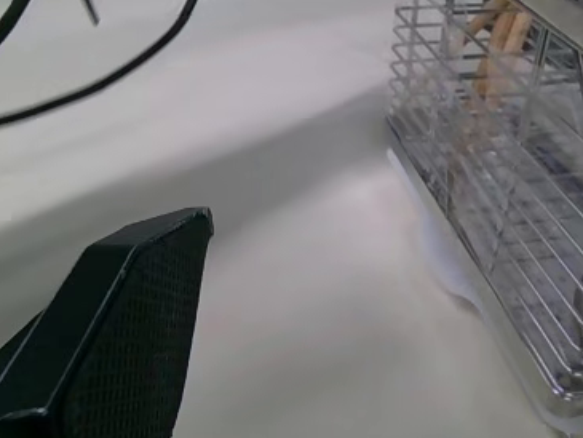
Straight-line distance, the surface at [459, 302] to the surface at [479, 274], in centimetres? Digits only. 1.6
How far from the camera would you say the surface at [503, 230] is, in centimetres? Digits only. 25.8
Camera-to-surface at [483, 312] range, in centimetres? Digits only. 26.9
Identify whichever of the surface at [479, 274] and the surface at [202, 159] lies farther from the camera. surface at [202, 159]
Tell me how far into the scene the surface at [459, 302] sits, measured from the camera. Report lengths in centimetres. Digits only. 28.0
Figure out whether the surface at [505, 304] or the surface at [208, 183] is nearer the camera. surface at [505, 304]
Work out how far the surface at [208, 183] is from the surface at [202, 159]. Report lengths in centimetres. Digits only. 2.4
